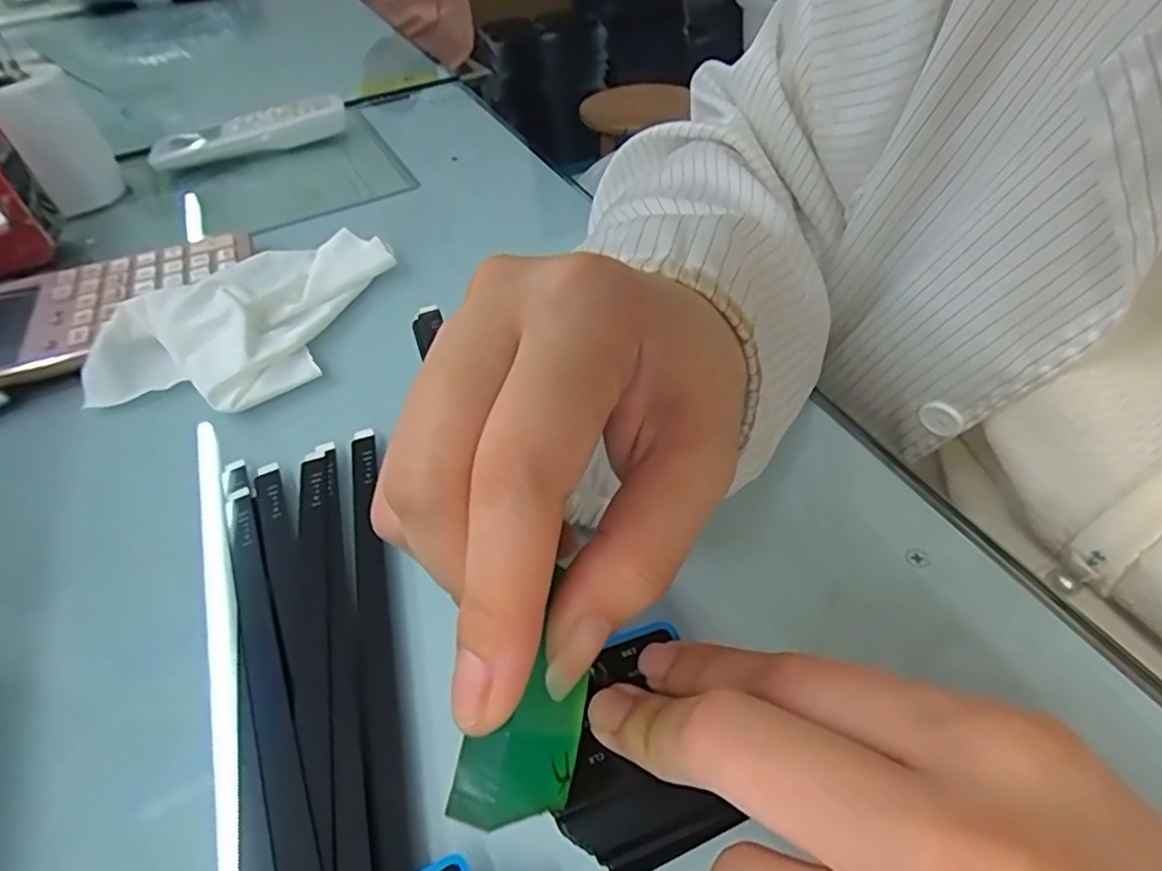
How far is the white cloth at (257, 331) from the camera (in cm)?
35.7
